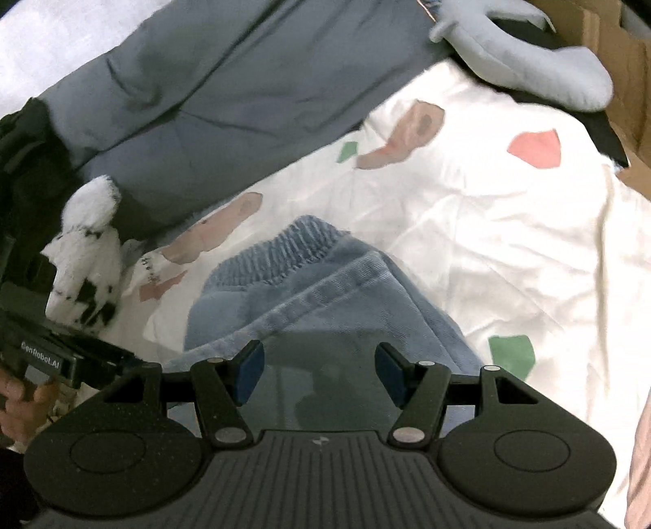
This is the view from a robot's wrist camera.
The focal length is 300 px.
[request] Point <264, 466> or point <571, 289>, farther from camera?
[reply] Point <571, 289>
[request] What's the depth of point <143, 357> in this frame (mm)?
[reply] 328 mm
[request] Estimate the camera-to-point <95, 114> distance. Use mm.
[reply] 363 mm
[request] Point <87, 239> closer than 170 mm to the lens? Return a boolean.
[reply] False
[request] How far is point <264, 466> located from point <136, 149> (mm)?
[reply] 556 mm
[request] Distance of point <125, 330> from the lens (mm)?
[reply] 376 mm
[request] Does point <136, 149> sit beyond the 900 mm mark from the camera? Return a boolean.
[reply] False
